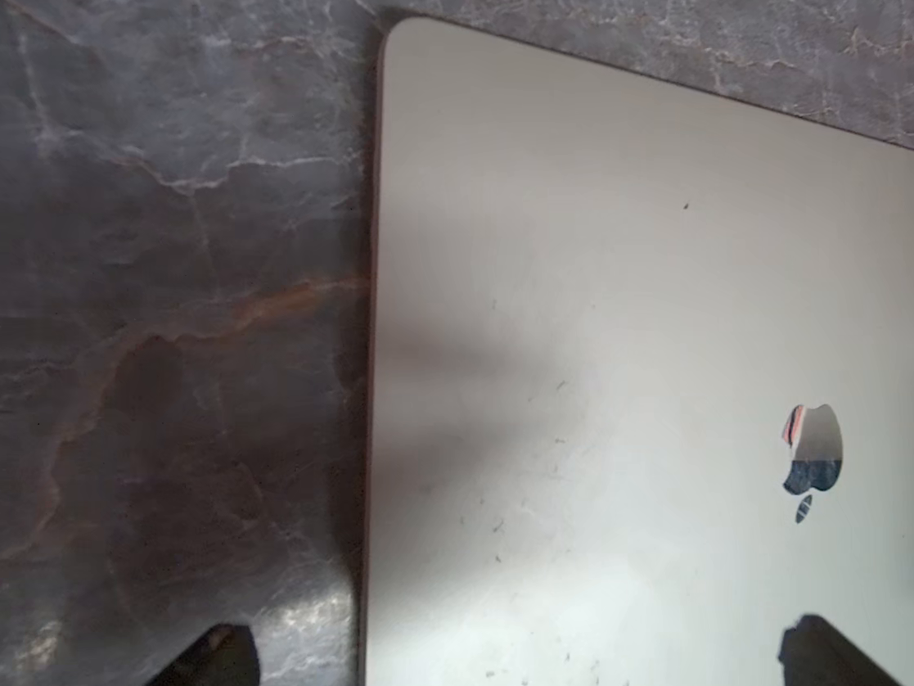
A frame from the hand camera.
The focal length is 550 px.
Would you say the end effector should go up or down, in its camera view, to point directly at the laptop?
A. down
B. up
B.
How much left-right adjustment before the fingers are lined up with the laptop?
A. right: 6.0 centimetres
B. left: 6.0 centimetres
A.
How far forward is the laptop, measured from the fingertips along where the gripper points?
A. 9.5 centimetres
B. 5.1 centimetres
A.
